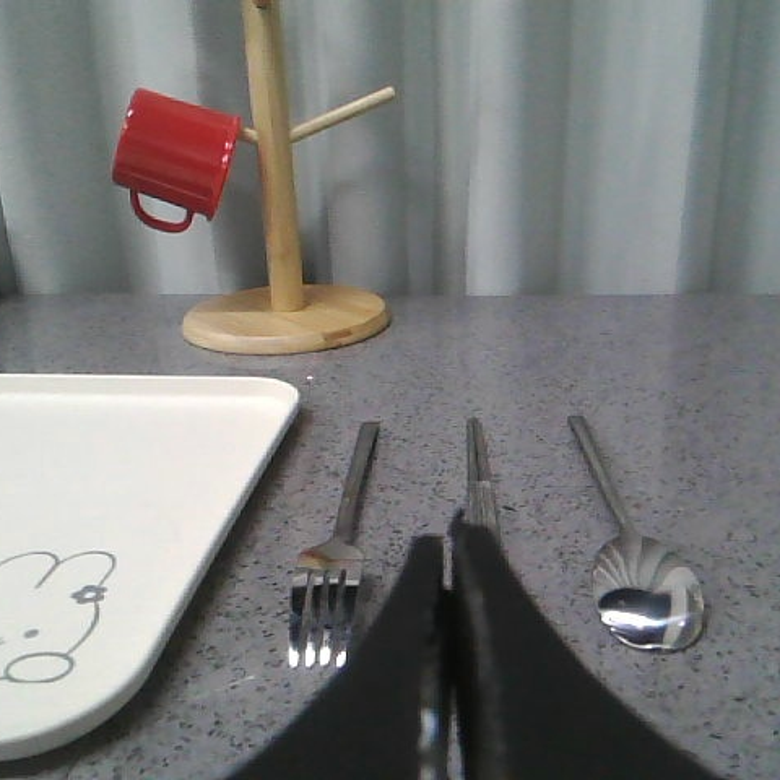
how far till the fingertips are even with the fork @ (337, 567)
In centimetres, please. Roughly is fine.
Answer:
Approximately 14 centimetres
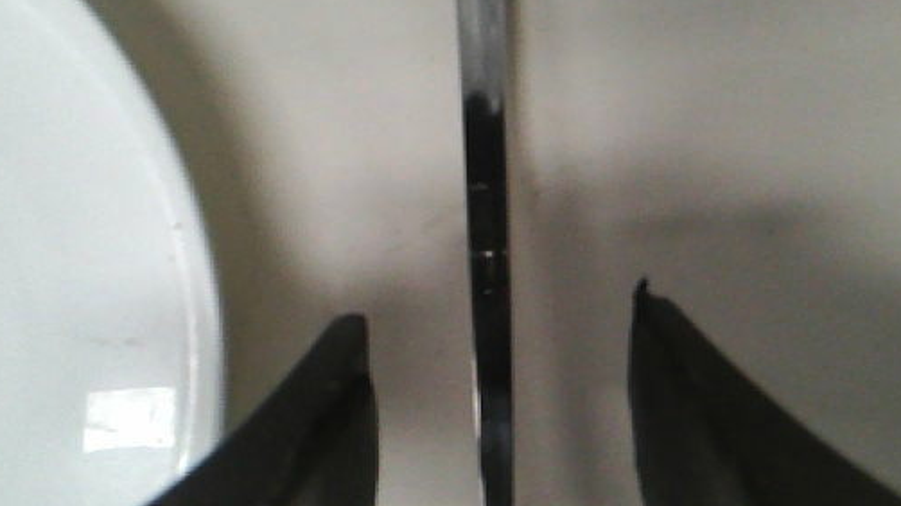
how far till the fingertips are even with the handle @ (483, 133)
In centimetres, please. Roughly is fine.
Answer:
Approximately 4 centimetres
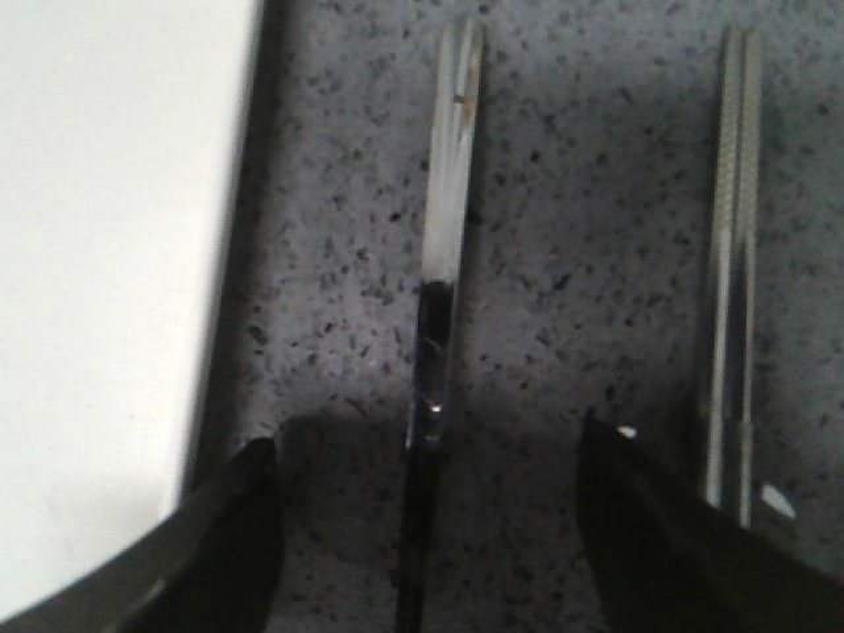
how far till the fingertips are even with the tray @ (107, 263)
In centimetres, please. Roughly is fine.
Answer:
Approximately 3 centimetres
